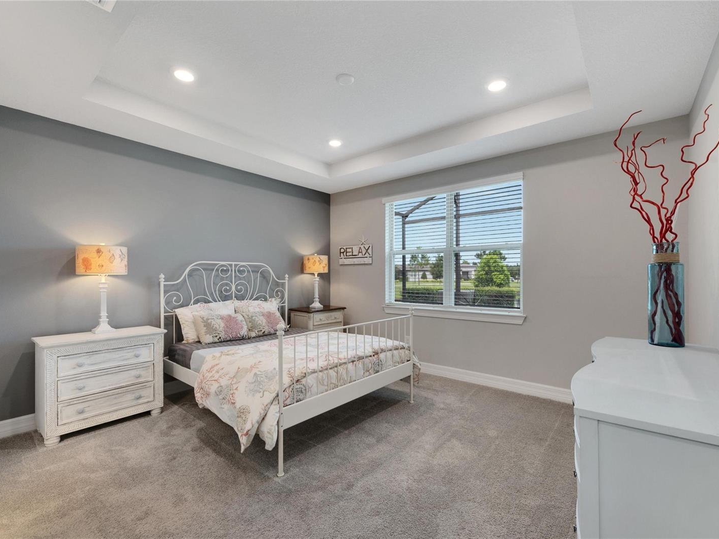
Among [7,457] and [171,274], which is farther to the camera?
[171,274]

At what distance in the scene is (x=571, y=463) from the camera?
2.22 meters

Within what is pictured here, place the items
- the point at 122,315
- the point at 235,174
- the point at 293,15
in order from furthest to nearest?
the point at 235,174, the point at 122,315, the point at 293,15

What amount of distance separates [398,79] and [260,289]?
296 cm

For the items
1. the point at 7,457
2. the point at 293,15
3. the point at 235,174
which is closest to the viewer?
the point at 293,15

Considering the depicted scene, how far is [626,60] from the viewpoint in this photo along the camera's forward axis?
6.65ft

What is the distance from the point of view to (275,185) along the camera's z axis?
460 cm

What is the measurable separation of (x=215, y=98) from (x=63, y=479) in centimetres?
284

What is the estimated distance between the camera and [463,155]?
3.67 meters

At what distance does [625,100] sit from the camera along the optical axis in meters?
2.50

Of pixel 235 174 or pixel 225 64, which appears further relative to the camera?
pixel 235 174

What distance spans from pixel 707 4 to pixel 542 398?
10.1ft

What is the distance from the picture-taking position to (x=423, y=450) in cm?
241

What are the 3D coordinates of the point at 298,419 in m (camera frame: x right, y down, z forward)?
(-0.39, 0.97, 2.22)

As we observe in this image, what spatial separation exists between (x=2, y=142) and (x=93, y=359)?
1809 mm

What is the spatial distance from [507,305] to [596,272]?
89 centimetres

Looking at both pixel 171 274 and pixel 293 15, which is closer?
pixel 293 15

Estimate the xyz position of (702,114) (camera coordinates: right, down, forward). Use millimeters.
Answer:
(2192, -994, 2181)

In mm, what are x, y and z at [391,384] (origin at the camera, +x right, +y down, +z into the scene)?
(367, 1292, 3871)

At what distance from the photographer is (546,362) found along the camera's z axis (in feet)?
11.1

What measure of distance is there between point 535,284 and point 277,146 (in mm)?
3144

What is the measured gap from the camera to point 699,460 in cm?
81

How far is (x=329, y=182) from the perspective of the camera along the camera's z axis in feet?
15.4
